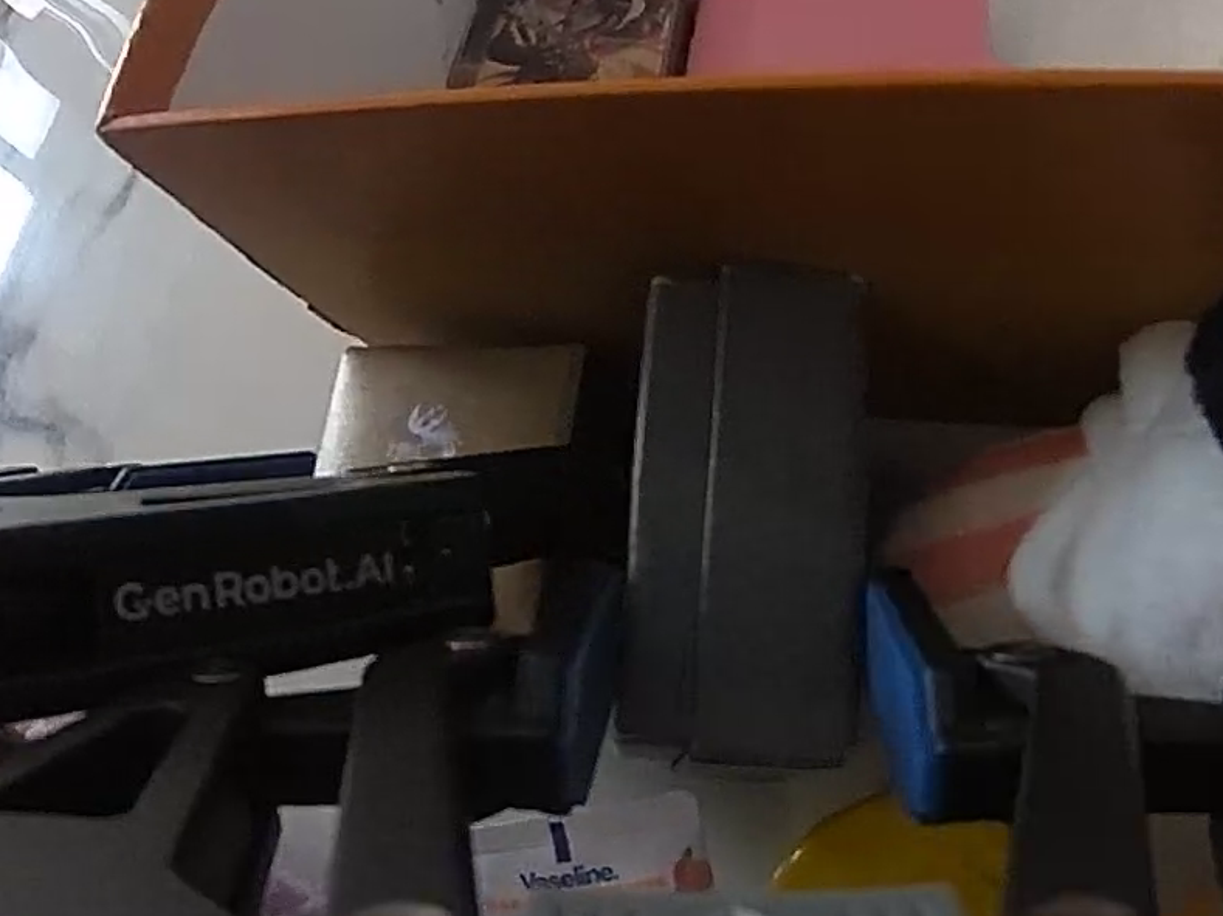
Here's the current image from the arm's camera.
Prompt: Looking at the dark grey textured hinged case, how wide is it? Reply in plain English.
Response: 0.029 m or so.

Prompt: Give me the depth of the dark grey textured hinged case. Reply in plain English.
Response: Roughly 0.138 m from the viewpoint.

